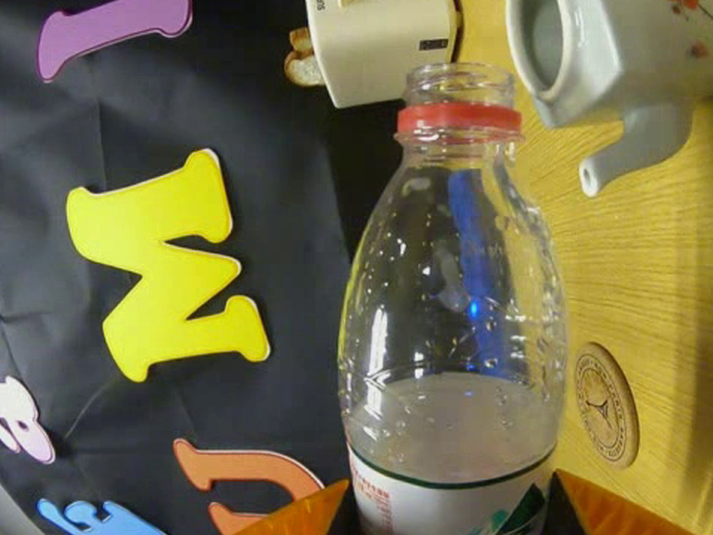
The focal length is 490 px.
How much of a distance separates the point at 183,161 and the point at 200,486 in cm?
59.8

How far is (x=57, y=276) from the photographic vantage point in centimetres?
69.4

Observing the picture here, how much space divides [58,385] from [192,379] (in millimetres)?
304

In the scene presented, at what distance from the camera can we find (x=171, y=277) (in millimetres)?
659

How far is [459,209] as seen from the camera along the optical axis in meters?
0.091

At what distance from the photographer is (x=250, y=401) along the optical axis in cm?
68.1

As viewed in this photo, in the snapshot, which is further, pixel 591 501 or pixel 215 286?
pixel 215 286

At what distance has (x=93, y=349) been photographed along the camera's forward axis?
701mm

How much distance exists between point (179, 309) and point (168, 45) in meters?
0.453

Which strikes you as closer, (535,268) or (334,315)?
(535,268)

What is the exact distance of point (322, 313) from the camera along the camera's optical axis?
642 mm

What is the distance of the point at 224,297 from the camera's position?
65.6 centimetres

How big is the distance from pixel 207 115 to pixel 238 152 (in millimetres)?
85

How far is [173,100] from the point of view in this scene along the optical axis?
634 millimetres

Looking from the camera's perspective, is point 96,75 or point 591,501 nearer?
point 591,501

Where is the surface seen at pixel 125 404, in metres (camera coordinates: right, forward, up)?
(-0.403, 0.711, -0.250)

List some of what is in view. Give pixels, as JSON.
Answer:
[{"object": "round coaster", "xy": [606, 404]}, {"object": "white flowered teapot", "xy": [622, 30]}, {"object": "clear water bottle", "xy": [453, 336]}]

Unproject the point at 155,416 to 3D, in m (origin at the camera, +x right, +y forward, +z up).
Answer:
(-0.346, 0.708, -0.269)
